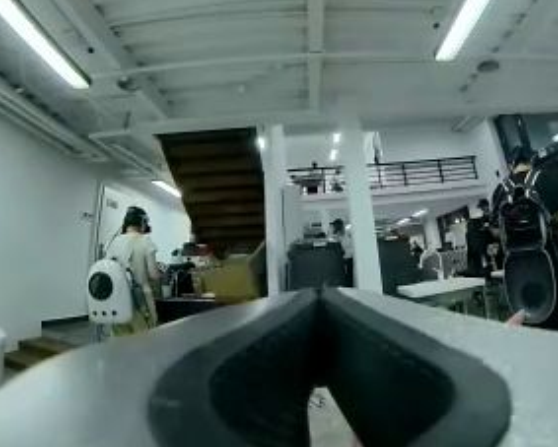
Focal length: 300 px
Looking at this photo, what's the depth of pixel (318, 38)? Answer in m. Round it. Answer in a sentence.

The z-distance from the camera to pixel (318, 38) is 1.94 metres.

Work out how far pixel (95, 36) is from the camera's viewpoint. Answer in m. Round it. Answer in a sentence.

The z-distance from the camera to pixel (95, 36) is 1.81 metres.

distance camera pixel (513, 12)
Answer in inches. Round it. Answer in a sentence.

Pixel (513, 12) appears at a camera distance of 64 inches.

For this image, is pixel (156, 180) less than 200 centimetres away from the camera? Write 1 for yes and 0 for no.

0

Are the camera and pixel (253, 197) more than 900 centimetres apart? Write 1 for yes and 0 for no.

0

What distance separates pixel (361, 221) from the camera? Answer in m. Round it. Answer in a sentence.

The distance from the camera to pixel (361, 221) is 2.85 metres.

